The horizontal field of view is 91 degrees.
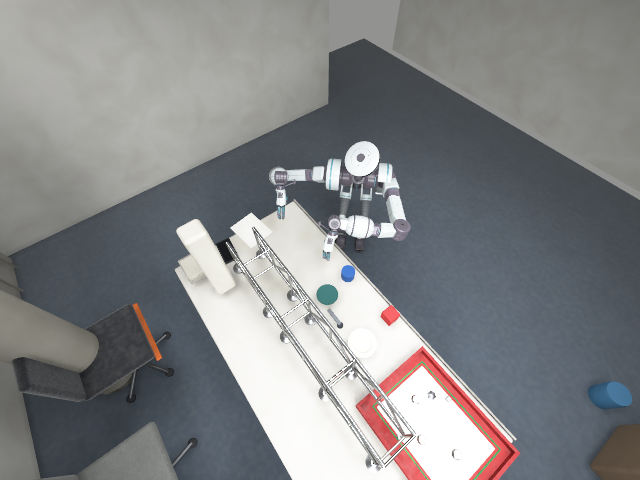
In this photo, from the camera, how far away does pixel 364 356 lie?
201.3cm

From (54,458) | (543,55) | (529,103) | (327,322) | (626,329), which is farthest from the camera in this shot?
(529,103)

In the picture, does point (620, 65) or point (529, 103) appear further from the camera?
point (529, 103)

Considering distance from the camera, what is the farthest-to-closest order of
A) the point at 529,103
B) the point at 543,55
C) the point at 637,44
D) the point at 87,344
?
the point at 529,103 → the point at 543,55 → the point at 637,44 → the point at 87,344

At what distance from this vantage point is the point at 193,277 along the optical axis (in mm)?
2269

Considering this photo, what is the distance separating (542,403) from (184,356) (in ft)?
9.78

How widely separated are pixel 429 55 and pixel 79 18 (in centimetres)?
454.1

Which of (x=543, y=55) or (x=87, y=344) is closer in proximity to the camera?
(x=87, y=344)

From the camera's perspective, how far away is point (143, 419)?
8.219 ft

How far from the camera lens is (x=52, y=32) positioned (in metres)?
2.41

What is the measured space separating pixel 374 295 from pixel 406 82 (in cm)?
405.0

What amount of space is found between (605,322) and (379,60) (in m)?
4.76

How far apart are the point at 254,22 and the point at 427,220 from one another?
2.76m

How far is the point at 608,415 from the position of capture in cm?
247.5

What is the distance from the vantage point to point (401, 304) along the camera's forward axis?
299.0 centimetres

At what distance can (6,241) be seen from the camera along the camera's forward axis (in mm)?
3231

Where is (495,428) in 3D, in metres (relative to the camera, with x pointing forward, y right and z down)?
(1.746, 0.968, 1.040)

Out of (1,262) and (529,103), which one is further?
(529,103)

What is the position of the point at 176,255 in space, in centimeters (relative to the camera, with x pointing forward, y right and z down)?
(331.5, -150.3, 16.2)

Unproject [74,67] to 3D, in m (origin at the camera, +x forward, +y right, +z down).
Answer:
(2.625, -2.036, -1.431)

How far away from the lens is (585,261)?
3.21m

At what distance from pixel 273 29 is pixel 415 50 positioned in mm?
2783

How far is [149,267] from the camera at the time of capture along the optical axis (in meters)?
3.24
